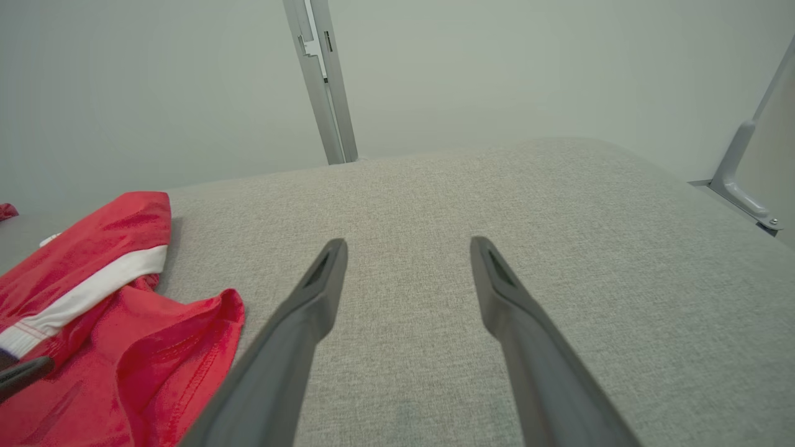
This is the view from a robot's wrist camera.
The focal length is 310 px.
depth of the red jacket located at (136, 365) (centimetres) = 16
